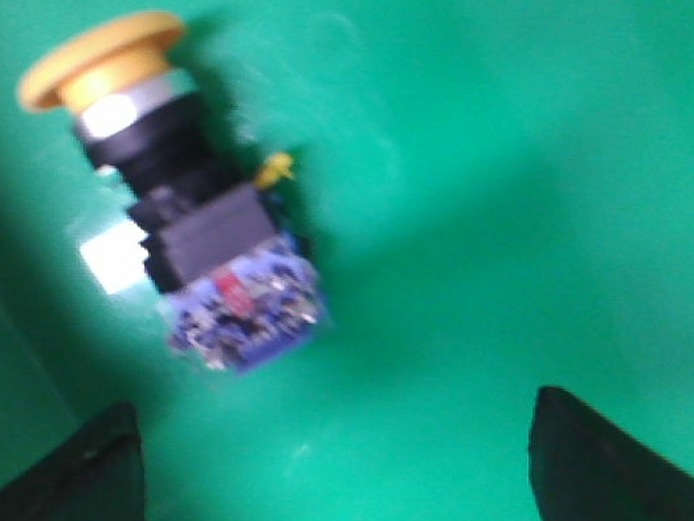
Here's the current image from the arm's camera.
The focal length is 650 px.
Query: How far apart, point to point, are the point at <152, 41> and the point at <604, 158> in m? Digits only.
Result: 0.116
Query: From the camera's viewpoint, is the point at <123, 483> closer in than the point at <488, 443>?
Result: yes
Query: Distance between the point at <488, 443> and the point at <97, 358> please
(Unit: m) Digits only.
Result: 0.110
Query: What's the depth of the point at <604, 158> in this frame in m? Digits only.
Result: 0.174
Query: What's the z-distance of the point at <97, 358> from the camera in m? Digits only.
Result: 0.175
